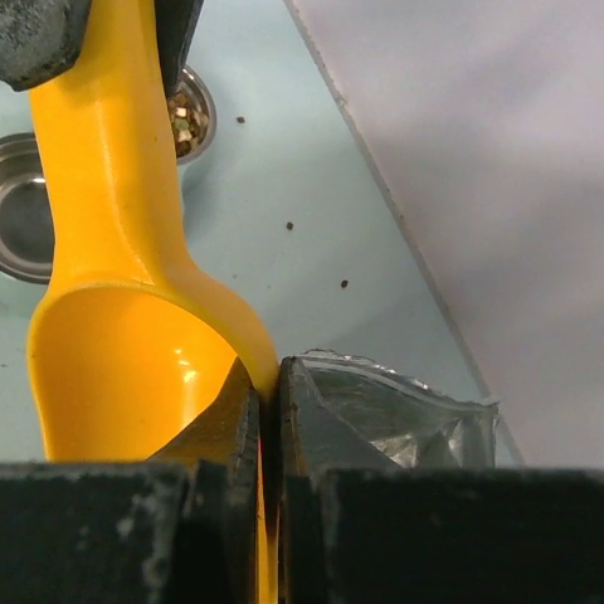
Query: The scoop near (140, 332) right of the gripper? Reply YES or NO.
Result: NO
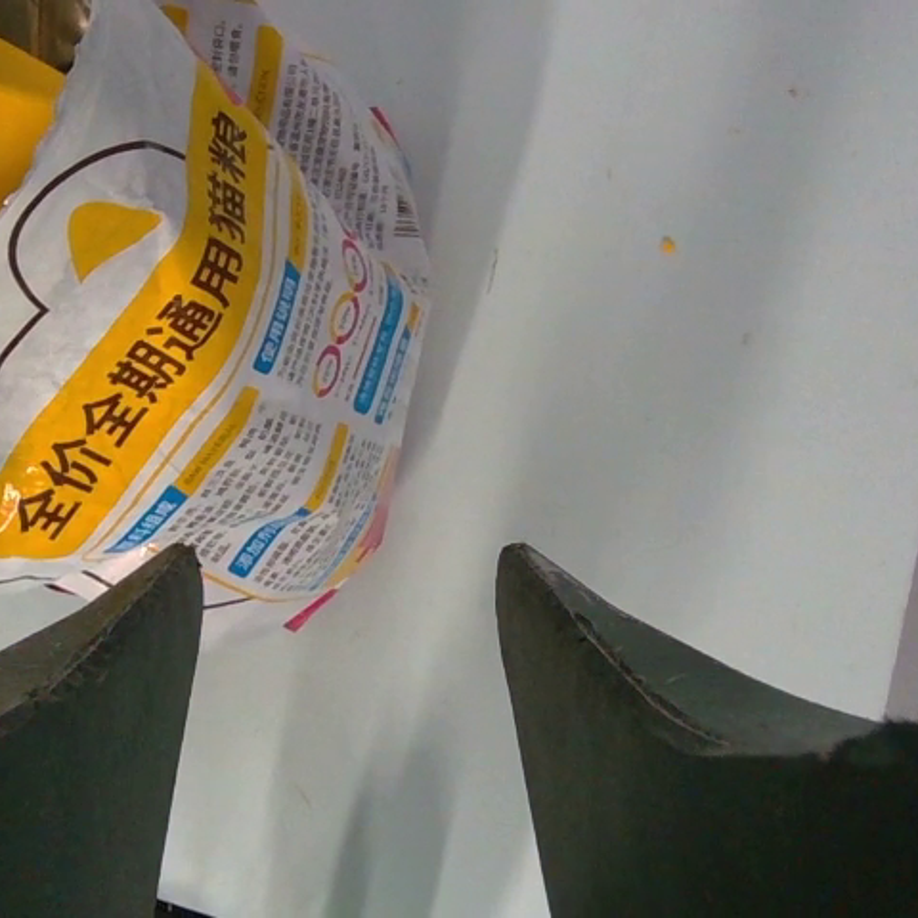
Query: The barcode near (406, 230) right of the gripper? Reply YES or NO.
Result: YES
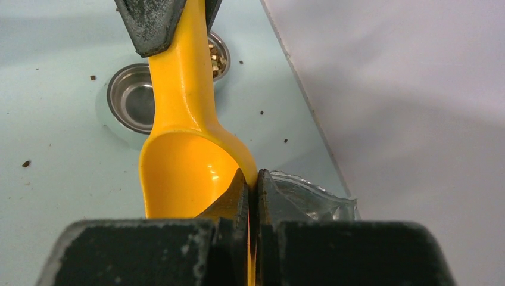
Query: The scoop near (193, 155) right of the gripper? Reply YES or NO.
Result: NO
